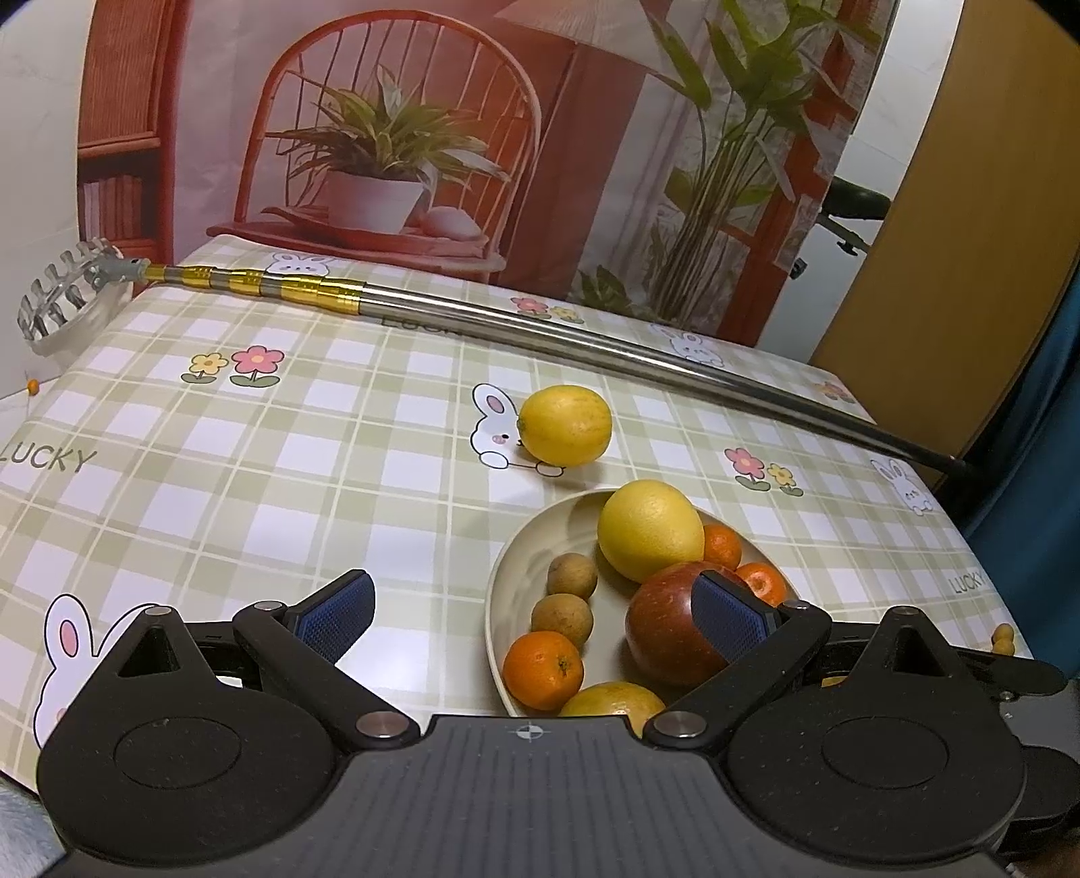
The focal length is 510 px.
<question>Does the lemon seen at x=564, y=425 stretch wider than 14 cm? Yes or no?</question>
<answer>No.</answer>
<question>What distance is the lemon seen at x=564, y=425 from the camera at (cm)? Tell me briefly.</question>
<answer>The depth of the lemon seen at x=564, y=425 is 31.6 cm.</answer>
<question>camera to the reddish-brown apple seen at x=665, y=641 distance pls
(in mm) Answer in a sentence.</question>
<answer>Along the camera's viewing axis, the reddish-brown apple seen at x=665, y=641 is 200 mm out.</answer>
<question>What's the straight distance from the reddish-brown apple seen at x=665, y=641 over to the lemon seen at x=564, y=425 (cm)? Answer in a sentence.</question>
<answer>As the crow flies, the reddish-brown apple seen at x=665, y=641 to the lemon seen at x=564, y=425 is 15.7 cm.</answer>
